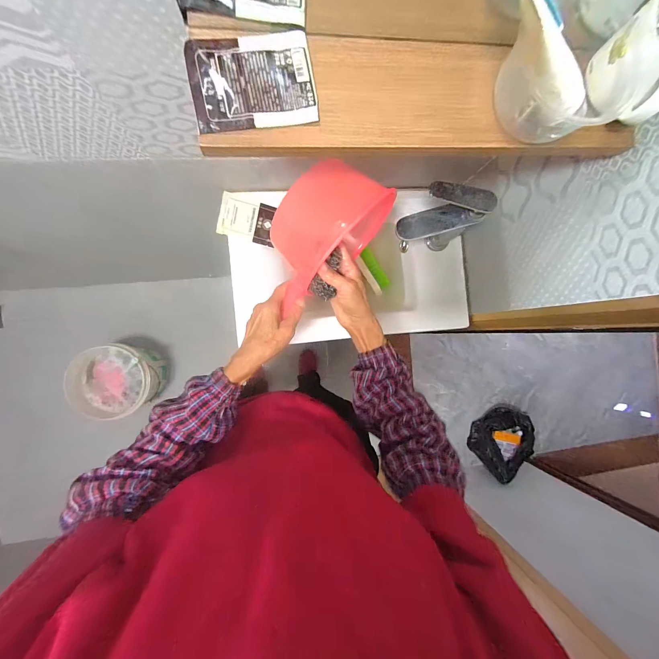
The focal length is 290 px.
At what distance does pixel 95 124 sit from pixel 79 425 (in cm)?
131.6

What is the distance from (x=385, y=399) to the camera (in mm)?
401

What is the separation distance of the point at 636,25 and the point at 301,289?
40.9 cm

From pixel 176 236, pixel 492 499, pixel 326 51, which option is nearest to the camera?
pixel 326 51

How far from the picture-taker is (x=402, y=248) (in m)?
0.66

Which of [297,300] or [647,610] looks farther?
[647,610]

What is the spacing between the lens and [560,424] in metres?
1.47

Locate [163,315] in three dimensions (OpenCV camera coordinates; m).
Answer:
(-0.719, -0.062, 1.262)

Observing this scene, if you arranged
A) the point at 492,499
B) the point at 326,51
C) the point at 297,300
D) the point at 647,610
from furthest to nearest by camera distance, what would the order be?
the point at 492,499 → the point at 647,610 → the point at 297,300 → the point at 326,51

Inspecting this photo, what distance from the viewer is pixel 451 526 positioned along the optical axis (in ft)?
1.06

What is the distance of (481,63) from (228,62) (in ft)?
0.79

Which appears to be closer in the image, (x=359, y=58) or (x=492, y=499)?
(x=359, y=58)

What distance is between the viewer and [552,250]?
0.43 metres

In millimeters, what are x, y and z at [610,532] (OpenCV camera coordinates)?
(942, 680, 977)

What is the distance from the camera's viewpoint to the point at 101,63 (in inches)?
11.58

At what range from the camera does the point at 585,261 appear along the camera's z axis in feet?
1.27

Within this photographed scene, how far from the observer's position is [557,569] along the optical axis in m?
1.08

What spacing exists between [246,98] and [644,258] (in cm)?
44.7

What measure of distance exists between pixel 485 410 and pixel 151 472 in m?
1.46

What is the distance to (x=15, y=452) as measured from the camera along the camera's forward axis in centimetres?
111.4

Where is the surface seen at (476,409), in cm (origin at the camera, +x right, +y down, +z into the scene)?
(70.8, 38.6, 140.2)

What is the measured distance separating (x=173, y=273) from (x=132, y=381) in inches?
30.03

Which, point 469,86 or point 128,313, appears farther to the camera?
point 128,313
